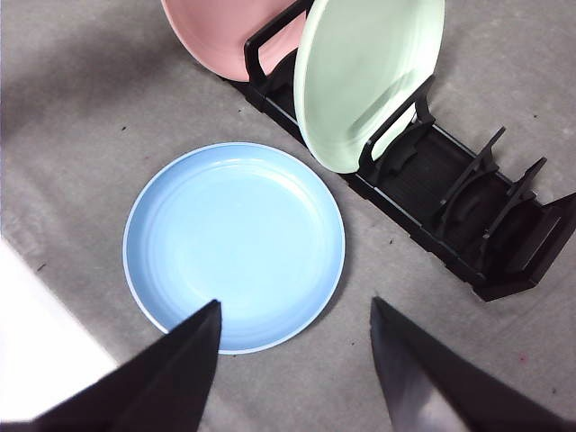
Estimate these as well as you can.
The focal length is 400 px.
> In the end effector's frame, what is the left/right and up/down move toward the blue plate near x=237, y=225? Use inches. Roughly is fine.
left 2 in, down 3 in
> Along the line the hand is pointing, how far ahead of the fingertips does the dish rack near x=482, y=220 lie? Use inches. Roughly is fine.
11 in
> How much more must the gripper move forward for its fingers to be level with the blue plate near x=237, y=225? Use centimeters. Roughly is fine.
26 cm
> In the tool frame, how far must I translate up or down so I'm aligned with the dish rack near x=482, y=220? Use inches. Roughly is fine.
down 3 in
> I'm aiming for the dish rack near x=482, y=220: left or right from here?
right
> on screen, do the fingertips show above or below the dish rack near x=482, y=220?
below
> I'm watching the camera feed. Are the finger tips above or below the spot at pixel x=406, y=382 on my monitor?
above
